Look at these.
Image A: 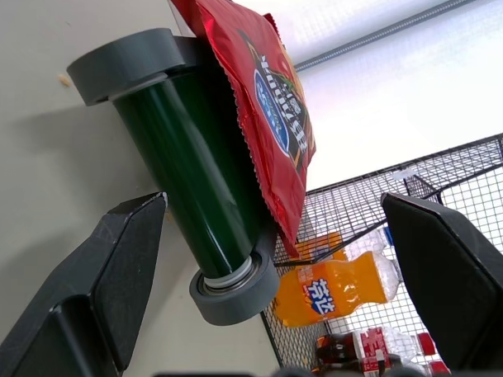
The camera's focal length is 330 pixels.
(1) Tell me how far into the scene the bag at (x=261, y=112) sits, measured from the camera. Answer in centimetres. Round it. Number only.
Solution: 14
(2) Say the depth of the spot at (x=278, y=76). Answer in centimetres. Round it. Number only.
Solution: 20
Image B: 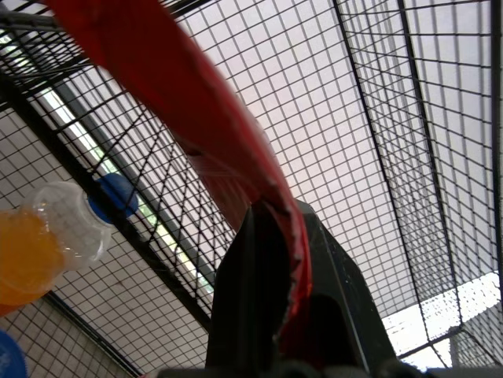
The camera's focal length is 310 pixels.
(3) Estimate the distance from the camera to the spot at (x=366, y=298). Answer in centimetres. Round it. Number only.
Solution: 7
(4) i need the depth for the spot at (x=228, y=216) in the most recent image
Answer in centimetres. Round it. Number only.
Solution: 13
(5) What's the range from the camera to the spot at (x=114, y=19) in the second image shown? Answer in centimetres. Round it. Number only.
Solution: 7
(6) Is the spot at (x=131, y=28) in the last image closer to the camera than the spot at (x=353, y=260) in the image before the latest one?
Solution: Yes
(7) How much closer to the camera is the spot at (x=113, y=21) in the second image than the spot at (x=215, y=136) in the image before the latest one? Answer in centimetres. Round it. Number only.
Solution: 7
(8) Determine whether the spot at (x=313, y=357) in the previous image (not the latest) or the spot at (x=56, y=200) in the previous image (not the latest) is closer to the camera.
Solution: spot at (x=56, y=200) in the previous image (not the latest)
